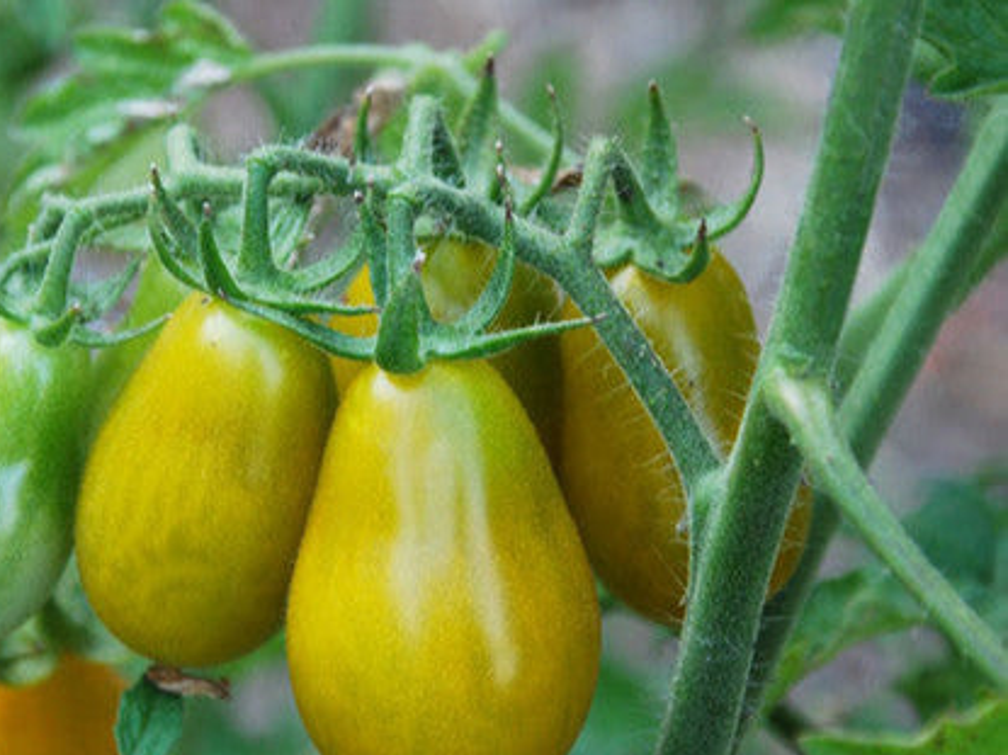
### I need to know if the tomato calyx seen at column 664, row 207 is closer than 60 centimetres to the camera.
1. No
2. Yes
2.

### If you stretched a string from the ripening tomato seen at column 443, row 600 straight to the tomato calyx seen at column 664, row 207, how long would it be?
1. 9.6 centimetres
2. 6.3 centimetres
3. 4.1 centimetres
2.

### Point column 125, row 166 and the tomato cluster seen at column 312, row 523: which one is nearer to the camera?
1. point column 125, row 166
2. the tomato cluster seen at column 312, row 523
2.

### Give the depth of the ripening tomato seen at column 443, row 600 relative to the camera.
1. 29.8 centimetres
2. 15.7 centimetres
1.

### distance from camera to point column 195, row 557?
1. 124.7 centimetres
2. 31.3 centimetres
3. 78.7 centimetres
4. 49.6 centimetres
2.

